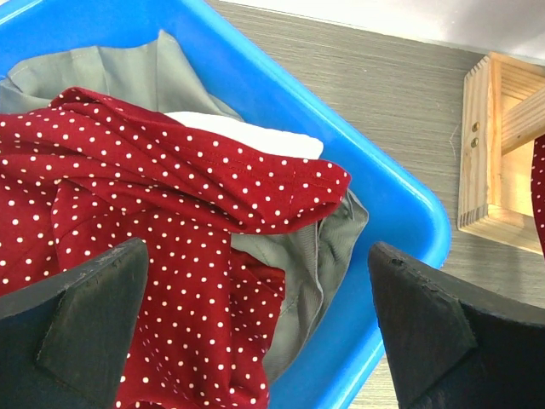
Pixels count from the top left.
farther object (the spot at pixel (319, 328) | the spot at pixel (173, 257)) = spot at pixel (319, 328)
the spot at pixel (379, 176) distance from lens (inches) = 11.7
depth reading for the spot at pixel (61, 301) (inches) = 3.3
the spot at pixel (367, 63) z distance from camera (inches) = 19.0
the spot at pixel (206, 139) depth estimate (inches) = 8.5
